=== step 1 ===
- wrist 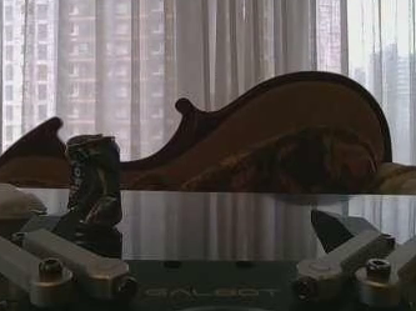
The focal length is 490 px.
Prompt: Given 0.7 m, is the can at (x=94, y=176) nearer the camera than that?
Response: yes

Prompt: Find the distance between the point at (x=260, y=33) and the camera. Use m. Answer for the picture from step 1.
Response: 2.52 m

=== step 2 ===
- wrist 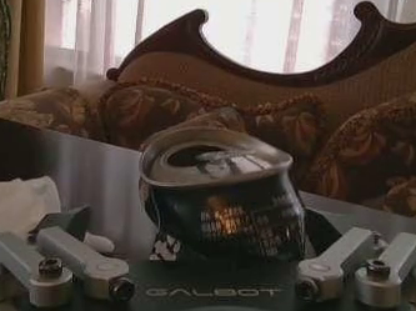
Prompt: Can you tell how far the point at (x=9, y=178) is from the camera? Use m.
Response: 0.36 m

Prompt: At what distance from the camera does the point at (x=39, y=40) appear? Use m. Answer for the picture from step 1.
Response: 2.55 m

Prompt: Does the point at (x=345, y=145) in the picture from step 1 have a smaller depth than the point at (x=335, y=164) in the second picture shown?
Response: no

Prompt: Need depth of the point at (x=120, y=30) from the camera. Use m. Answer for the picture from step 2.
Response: 2.43 m

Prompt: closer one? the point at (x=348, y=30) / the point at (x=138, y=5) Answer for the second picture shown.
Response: the point at (x=348, y=30)

